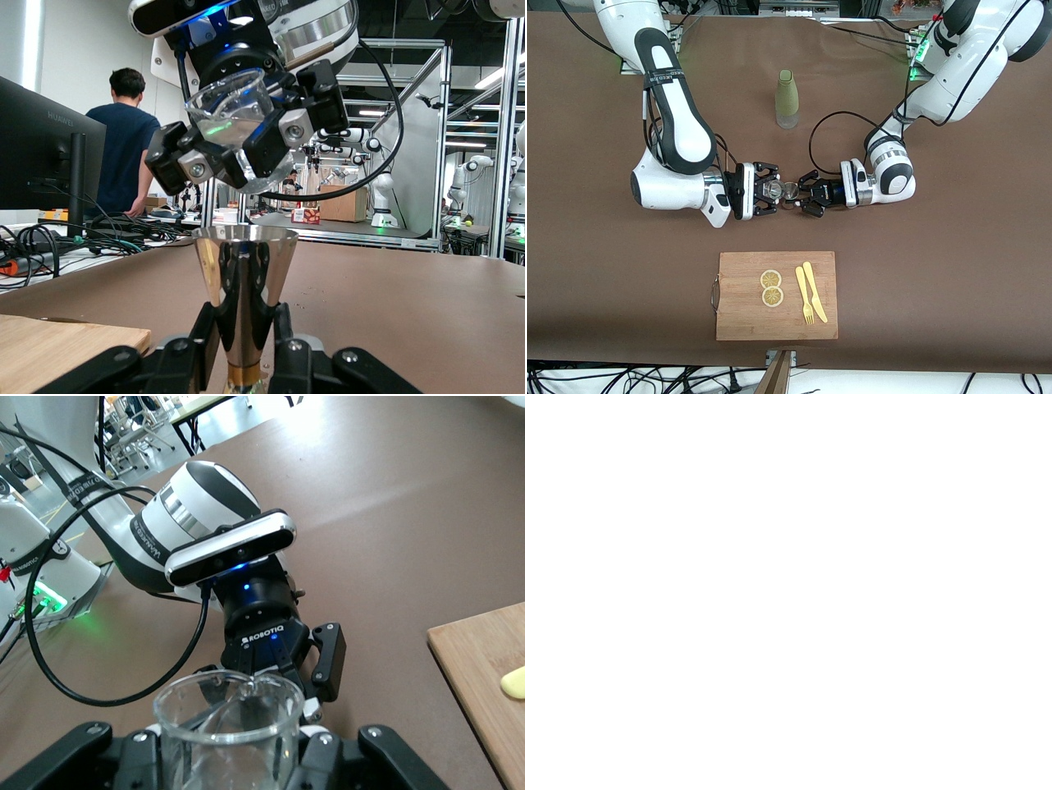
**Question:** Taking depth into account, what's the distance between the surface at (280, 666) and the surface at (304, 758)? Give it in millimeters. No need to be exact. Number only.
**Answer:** 141

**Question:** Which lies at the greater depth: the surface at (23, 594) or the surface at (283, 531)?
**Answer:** surface at (23, 594)

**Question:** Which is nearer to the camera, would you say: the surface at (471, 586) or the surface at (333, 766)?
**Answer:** surface at (333, 766)

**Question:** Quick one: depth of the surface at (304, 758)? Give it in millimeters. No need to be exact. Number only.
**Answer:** 106

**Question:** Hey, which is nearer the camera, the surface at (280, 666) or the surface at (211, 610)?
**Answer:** surface at (280, 666)

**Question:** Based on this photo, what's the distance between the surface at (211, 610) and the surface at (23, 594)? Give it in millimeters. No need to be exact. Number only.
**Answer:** 507

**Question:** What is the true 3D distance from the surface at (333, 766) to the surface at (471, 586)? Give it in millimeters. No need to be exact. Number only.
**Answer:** 353

